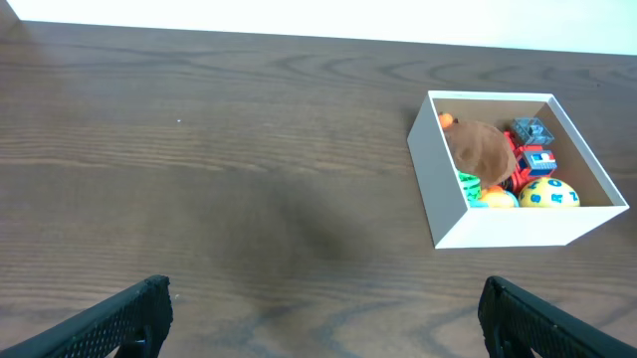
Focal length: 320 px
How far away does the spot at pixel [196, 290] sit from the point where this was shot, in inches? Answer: 14.4 inches.
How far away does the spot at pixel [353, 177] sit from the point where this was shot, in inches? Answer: 18.5 inches.
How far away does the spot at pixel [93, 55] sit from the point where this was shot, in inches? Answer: 22.9 inches.
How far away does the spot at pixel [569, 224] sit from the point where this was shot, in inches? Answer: 14.6 inches.
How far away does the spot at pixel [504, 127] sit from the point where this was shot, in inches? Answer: 19.0 inches.
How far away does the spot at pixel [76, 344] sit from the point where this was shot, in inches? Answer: 2.4 inches.
